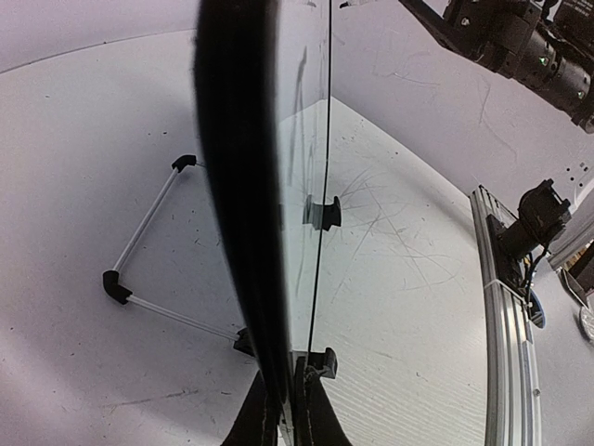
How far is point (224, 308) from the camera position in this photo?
222mm

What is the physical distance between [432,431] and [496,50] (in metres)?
0.314

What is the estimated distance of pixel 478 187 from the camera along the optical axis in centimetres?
63.6

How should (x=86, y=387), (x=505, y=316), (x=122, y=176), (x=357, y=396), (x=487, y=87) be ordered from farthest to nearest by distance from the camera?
(x=487, y=87) → (x=505, y=316) → (x=122, y=176) → (x=357, y=396) → (x=86, y=387)

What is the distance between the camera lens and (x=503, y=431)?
225 mm

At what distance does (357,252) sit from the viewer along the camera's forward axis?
332 mm

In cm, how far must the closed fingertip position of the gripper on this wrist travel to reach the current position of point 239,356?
12.2

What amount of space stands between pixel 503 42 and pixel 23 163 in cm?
40.3

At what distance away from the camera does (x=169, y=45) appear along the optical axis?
1.604ft

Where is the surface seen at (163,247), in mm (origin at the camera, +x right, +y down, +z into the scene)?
(-98, 24, 233)

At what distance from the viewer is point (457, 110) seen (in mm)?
569

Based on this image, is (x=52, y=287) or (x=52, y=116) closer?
(x=52, y=287)

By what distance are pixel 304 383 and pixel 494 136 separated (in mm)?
688

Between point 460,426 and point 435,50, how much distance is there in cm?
62.4

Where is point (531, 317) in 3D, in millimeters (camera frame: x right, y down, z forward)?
(398, 164, 396)

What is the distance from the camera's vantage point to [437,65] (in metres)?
0.540

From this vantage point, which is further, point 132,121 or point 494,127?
point 494,127

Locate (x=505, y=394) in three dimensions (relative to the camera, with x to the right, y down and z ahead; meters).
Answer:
(0.246, 0.201, 0.262)

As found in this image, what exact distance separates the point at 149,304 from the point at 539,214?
1.795ft

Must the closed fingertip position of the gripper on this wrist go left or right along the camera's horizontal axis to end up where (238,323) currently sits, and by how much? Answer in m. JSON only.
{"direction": "left", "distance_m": 0.037}

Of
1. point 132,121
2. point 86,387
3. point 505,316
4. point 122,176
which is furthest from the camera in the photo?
point 505,316

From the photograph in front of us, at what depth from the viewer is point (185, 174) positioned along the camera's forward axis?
29.6cm

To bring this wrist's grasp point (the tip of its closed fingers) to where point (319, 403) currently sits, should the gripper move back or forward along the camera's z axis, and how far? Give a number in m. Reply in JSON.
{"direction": "back", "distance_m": 0.026}

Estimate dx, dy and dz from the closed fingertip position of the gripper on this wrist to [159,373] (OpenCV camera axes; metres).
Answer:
(-0.081, 0.046, 0.075)

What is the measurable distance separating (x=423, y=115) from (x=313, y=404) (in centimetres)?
65.8

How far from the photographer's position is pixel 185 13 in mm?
564
